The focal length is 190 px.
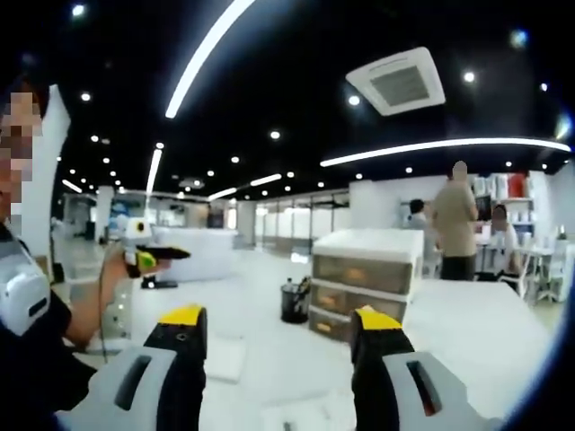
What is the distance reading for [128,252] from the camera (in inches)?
12.12

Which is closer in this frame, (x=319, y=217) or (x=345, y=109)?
(x=345, y=109)

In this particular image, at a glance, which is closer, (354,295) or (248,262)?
(354,295)

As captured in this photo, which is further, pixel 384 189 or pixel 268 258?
pixel 384 189

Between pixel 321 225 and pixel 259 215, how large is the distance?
6.268ft

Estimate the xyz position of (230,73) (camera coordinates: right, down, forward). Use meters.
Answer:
(-0.608, -1.753, 1.665)

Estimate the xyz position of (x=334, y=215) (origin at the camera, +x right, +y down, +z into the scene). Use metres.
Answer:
(1.578, -0.196, 5.608)

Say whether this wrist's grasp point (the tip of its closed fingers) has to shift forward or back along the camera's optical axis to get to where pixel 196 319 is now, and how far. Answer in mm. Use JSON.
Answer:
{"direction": "back", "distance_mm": 40}

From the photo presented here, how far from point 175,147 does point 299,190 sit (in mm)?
3677

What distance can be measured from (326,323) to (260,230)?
5.417 meters

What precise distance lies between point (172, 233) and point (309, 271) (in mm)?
793

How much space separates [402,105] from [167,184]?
6.398 meters

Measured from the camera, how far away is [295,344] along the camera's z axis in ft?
1.183

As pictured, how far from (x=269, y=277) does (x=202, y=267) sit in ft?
1.122

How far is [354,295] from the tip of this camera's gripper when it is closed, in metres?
0.260

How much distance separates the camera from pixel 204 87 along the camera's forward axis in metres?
1.857

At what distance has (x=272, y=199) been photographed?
5.781 meters

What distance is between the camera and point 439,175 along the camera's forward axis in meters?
3.595

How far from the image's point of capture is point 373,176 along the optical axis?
15.921 ft

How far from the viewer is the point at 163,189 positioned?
5.320m

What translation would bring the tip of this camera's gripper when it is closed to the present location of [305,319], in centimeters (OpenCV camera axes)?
(5.4, 21.3, 35.0)

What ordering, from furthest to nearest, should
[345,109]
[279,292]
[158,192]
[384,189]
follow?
[158,192] > [384,189] > [345,109] > [279,292]

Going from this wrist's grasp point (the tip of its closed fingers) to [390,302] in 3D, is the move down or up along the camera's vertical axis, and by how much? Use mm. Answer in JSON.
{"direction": "down", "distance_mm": 87}

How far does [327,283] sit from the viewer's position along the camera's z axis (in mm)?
385

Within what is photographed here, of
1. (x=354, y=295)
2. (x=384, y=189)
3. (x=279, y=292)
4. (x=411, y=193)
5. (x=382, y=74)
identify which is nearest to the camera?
(x=354, y=295)

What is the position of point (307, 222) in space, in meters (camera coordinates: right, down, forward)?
(0.761, -0.006, 5.697)

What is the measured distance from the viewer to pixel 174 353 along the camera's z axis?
55 millimetres
